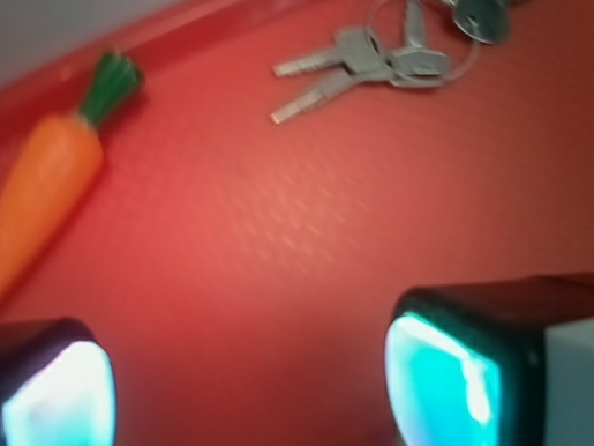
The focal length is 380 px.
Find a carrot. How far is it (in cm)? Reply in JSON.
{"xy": [57, 166], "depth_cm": 15.2}
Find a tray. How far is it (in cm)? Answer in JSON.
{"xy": [239, 255], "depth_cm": 16.2}
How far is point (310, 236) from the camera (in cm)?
16.3
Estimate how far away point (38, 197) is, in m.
0.152
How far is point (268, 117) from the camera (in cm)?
17.1
